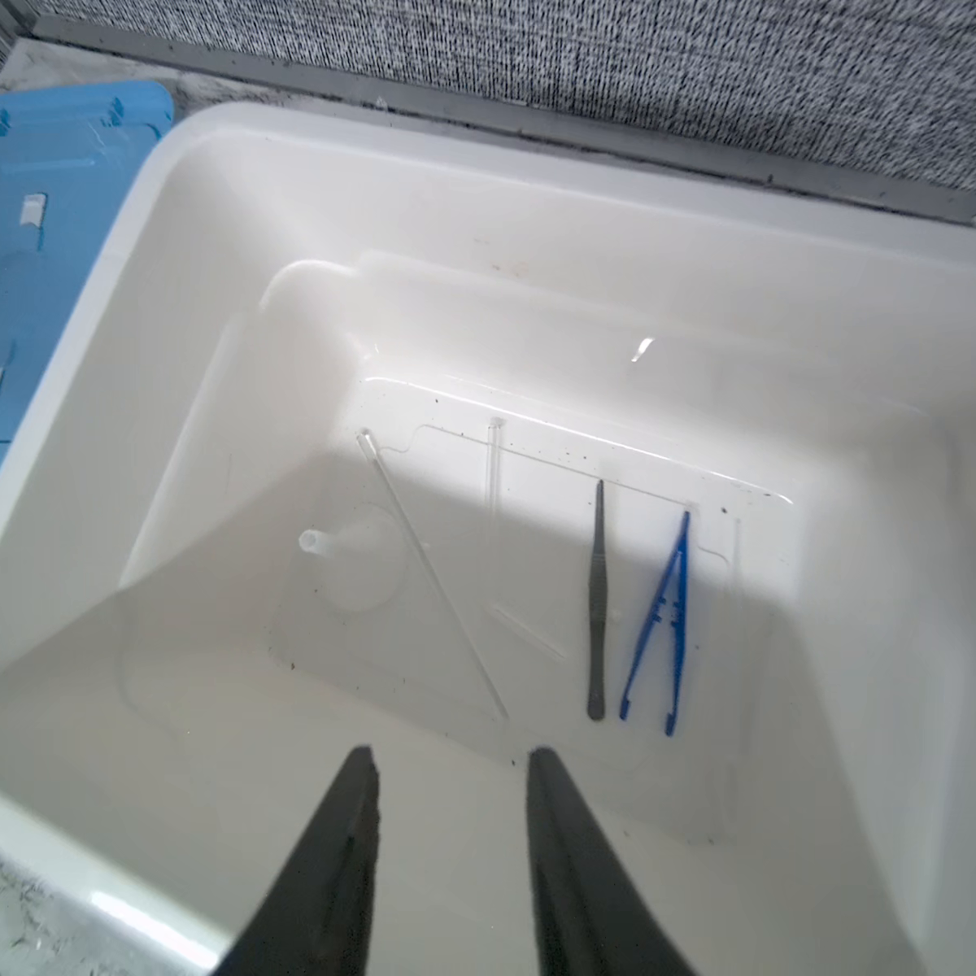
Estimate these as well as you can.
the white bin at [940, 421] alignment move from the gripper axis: 18cm right; 1cm up
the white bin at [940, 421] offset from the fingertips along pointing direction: 12cm
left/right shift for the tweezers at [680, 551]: 13cm right
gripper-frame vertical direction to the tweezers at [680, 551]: down
